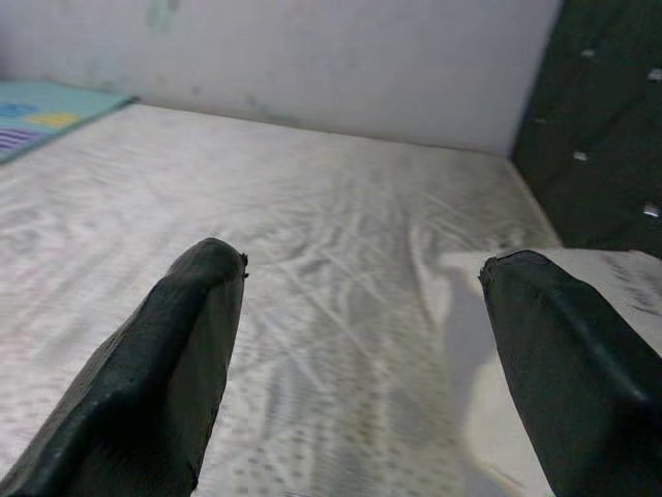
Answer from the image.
Checking: how far is point (162, 198) from my camera right now? A rough figure will do. Tell me briefly.
In camera coordinates, point (162, 198) has a depth of 90 cm.
Need depth of point (102, 234) from the camera. A rough figure will do. Tell me briefly.
The z-distance from the camera to point (102, 234) is 77 cm.
Tell me how far it is between point (357, 341) and point (64, 140). A rough figure will do. Tell me briefly.
Between point (357, 341) and point (64, 140), the distance is 99 cm.
Judging from the image, how far is point (335, 382) from point (162, 198)? A rough figure will do. Tell me briefly.
distance from point (335, 382) to point (162, 198) is roughly 58 cm
